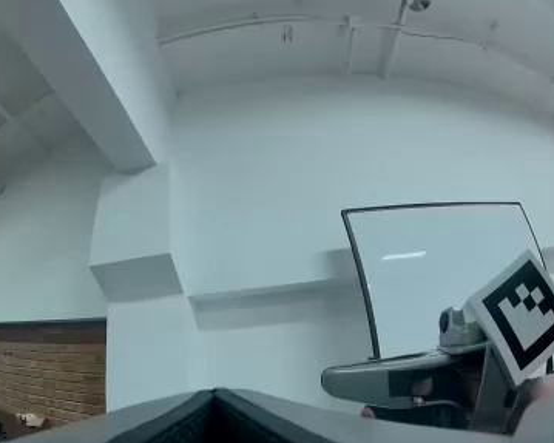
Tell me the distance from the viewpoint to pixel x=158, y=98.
128 centimeters
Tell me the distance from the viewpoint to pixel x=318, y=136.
148 centimeters
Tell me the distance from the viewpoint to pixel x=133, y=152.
100 centimeters
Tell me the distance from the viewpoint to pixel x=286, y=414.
7 centimeters
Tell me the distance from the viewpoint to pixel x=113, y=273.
82 centimeters
